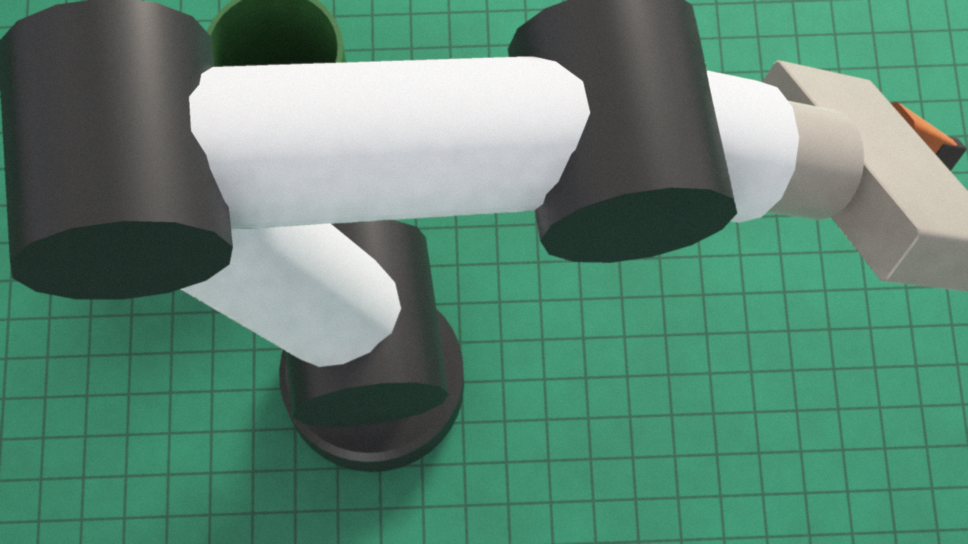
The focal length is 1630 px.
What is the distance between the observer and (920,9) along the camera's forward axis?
102.8cm

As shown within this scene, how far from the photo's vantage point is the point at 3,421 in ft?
3.08

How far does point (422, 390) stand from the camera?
0.81m

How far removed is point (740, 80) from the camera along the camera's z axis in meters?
0.68

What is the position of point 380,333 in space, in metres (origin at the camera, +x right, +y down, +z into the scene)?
(-0.050, 0.030, 0.789)

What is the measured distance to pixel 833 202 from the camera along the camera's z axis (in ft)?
2.32

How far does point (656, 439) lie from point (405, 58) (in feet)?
0.93

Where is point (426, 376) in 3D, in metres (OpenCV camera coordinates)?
(-0.028, 0.051, 0.802)

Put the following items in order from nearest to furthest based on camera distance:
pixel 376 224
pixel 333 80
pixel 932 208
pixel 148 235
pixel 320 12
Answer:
1. pixel 148 235
2. pixel 333 80
3. pixel 932 208
4. pixel 376 224
5. pixel 320 12

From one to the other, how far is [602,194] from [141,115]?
0.17 metres

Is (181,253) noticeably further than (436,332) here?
No

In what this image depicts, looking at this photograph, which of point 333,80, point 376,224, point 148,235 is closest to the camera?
point 148,235

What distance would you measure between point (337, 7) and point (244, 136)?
0.46 meters

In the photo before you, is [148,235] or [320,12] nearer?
[148,235]

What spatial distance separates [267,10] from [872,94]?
34.8 centimetres

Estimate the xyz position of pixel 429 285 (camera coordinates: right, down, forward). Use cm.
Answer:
(-2.8, 0.7, 83.4)

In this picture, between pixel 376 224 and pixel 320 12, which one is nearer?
pixel 376 224

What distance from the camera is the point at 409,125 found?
604 millimetres

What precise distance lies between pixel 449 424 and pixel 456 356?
3.9 centimetres

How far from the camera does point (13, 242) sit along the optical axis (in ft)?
1.86

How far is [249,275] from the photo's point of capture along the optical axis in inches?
26.17

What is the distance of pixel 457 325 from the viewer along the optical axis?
3.149 ft

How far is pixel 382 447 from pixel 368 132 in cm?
33.5
